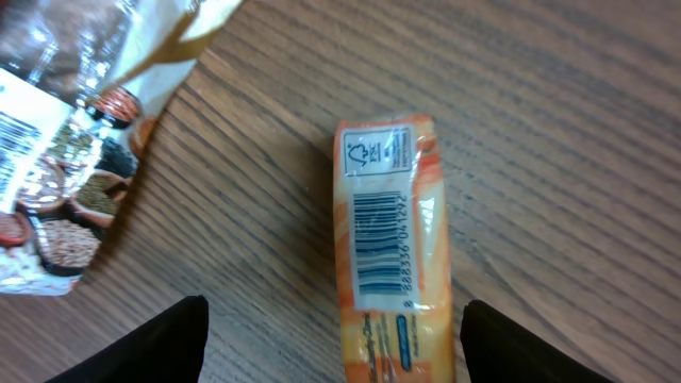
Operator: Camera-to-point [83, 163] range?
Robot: Roughly 11.1 centimetres from the viewpoint.
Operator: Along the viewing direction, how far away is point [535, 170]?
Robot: It's roughly 13.3 centimetres from the lens.
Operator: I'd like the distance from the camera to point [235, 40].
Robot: 13.4 centimetres, roughly.
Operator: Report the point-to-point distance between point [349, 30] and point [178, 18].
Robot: That's roughly 6.4 centimetres.
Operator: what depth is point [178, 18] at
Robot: Roughly 12.5 centimetres from the viewpoint.
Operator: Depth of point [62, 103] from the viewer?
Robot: Roughly 10.8 centimetres.
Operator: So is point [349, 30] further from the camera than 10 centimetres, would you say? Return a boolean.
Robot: True
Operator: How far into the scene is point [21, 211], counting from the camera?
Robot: It's 10.7 centimetres away.
